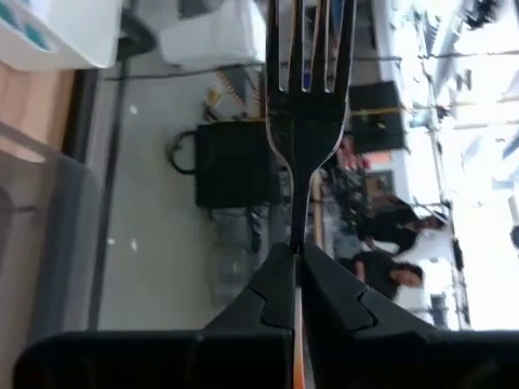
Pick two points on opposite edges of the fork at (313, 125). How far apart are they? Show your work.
Actual span ≈ 2.1 cm
Edges: (266, 124), (343, 127)
Span in pixels = sqrt((343 - 266)^2 + (127 - 124)^2) = 77 px
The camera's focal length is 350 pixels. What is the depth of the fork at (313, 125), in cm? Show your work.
Depth = focal length * actual span / span in pixels = 350 * 2.1 / 77 = 9.5 cm
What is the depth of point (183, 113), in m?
2.385
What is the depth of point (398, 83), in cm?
300.7
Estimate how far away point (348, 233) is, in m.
3.080
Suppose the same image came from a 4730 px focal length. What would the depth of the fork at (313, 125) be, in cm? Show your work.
Depth = focal length * actual span / span in pixels = 4730 * 2.1 / 77 = 129.0 cm
